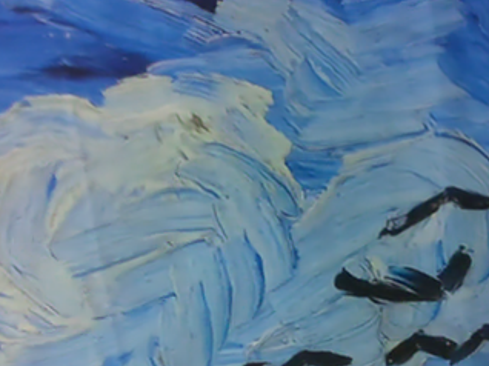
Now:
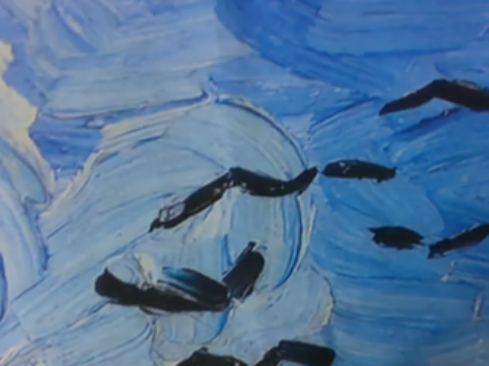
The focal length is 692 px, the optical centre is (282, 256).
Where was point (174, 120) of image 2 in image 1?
[401, 150]
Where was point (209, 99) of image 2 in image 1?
[430, 132]
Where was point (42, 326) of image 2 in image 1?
[292, 313]
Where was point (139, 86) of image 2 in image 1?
[373, 123]
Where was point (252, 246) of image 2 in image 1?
[462, 249]
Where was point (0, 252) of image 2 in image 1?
[260, 255]
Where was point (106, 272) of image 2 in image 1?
[344, 271]
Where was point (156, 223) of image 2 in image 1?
[384, 231]
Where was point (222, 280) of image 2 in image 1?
[436, 276]
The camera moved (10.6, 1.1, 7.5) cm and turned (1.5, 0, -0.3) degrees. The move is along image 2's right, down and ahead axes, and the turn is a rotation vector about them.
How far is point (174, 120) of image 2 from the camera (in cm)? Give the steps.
Match in image 1: (401, 150)
Lens distortion: small
Without the rotation = (401, 150) rotated by (-1.5, 0, 0.3) degrees = (401, 169)
Parallax in x = 401 - 174 = 227 px
Pixels from centre = 401 - 282 = 119 px
Depth = (focal length * move right - pixels from centre * move ahead) / parallax = (692 * 10.6 - 119 * 7.5) / 227 = (7335.2 - 892.5) / 227 = 6442.7 / 227 = 28.4 cm
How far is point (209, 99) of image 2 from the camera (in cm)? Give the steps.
Match in image 1: (430, 132)
Lens distortion: small
Without the rotation = (430, 132) rotated by (-1.5, 0, 0.3) degrees = (430, 151)
Parallax in x = 430 - 209 = 221 px
Pixels from centre = 430 - 282 = 148 px
Depth = (focal length * move right - pixels from centre * move ahead) / parallax = (692 * 10.6 - 148 * 7.5) / 221 = (7335.2 - 1110) / 221 = 6225.2 / 221 = 28.2 cm
